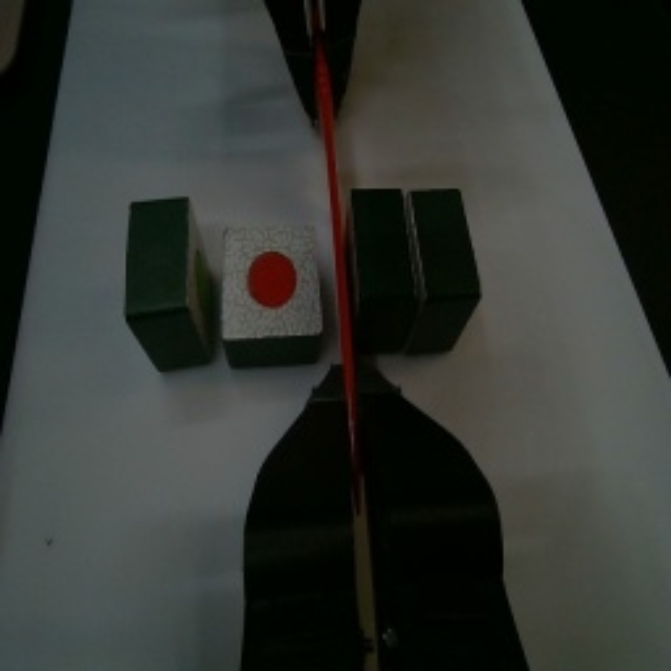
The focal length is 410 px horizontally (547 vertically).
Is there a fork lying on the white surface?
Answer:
No, there is no fork on the white surface.
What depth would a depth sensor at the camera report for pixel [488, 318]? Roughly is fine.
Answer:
0.15 meters
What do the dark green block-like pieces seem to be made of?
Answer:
Painted wood, by the look of it
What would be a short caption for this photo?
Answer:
Toy sushi pieces between gripper jaws
